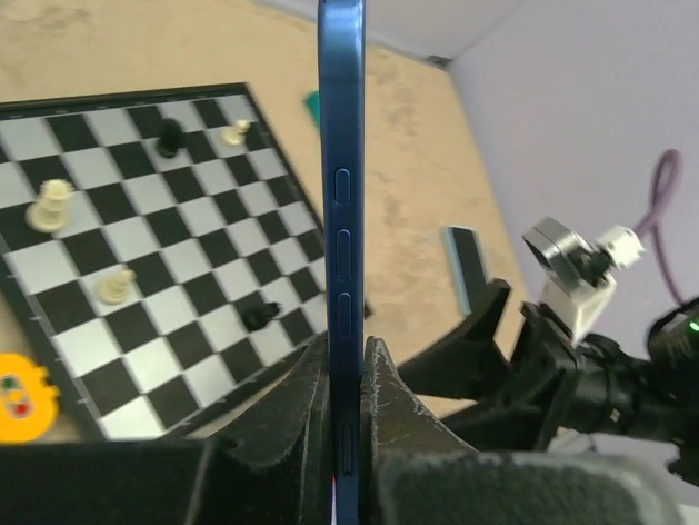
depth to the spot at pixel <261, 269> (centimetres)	49.8
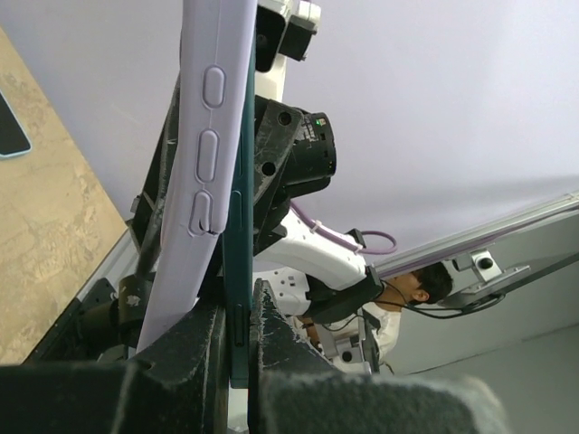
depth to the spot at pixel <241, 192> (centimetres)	10.5
